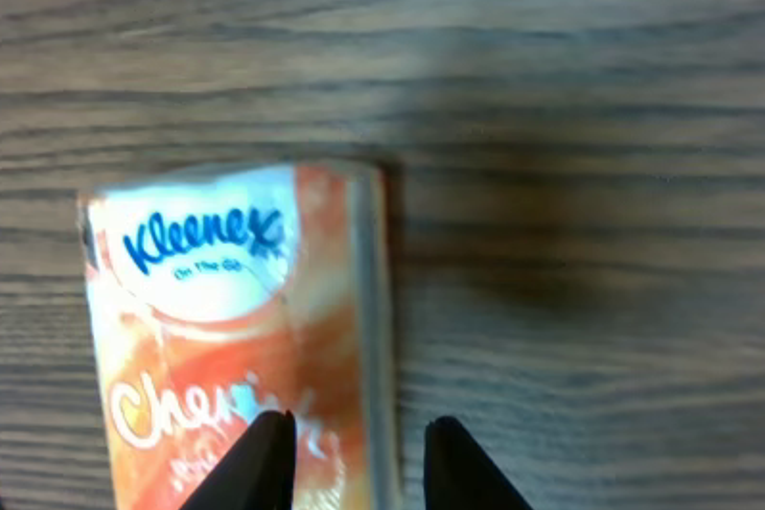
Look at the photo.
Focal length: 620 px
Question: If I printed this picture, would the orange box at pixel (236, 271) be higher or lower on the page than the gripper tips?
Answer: Higher

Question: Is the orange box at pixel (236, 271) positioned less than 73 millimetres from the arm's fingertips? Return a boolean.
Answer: True

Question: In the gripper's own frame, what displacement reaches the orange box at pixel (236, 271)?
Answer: 21 millimetres left, 21 millimetres up, 16 millimetres forward

